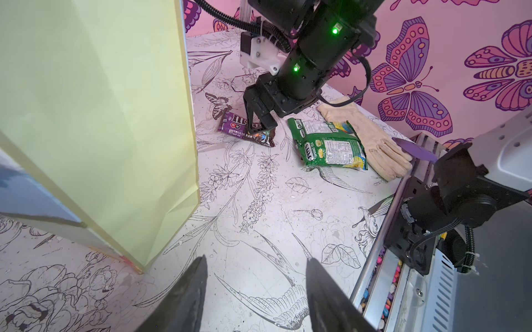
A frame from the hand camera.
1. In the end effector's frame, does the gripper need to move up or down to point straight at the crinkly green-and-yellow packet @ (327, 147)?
For pointing at the crinkly green-and-yellow packet @ (327, 147), the required vertical shift in the gripper's frame is down.
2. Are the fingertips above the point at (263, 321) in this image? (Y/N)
Y.
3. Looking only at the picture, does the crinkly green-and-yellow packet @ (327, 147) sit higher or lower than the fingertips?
In the picture, the crinkly green-and-yellow packet @ (327, 147) appears higher than the fingertips.
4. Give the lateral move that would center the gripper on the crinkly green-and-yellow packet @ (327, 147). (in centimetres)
To be in line with the crinkly green-and-yellow packet @ (327, 147), the fingertips should slide 14.6 centimetres to the right.
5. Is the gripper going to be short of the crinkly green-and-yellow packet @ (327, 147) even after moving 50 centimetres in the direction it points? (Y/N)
N.
